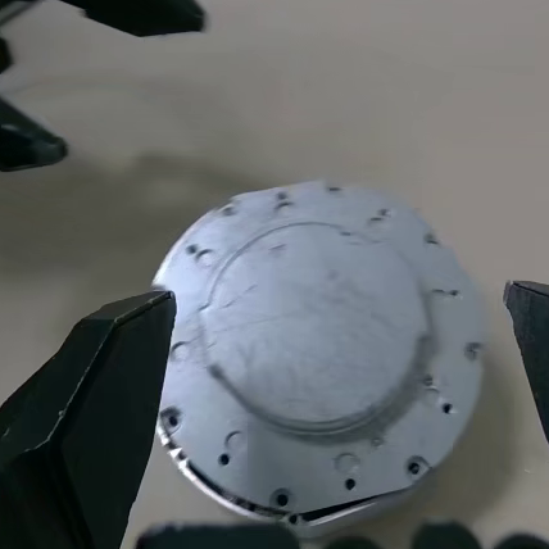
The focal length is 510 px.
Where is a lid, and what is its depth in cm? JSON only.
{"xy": [321, 327], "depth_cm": 13.0}
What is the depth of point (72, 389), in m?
0.063
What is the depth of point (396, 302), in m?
0.132
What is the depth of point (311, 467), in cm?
11.9
